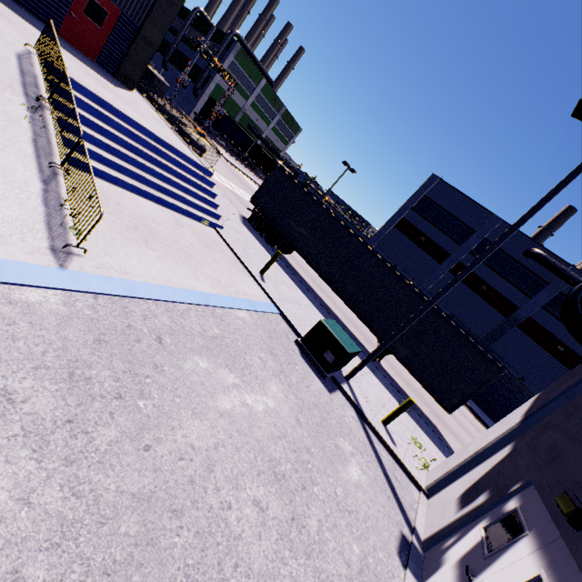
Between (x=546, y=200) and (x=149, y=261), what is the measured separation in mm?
10153

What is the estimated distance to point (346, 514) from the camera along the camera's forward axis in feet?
16.9

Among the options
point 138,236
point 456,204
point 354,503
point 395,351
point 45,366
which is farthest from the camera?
point 456,204

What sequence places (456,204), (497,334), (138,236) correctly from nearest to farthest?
(138,236) < (497,334) < (456,204)

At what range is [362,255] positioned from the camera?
14.3 m

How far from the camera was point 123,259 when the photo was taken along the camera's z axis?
6145 mm

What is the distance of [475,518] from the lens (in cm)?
545

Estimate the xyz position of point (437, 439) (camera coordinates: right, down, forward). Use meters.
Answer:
(5.82, 5.90, 11.54)

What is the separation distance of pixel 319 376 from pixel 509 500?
15.6 ft

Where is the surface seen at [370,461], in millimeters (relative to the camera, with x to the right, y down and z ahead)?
(1926, 4127, 7043)

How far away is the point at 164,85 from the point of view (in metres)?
17.4

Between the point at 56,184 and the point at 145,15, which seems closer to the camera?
the point at 56,184

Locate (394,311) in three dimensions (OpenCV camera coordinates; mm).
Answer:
(4694, 931, 13234)

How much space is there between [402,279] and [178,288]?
1003 centimetres

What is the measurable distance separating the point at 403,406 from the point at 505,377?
26567 millimetres

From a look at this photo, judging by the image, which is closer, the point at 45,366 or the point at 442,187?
the point at 45,366

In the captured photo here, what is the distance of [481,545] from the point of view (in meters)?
4.76

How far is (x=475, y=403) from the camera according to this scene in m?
29.0

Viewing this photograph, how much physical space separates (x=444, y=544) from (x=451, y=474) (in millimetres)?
2194

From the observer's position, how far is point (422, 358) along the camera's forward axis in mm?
12453

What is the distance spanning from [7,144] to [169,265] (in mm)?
3594

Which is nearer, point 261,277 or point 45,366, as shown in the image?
point 45,366

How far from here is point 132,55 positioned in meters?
13.9
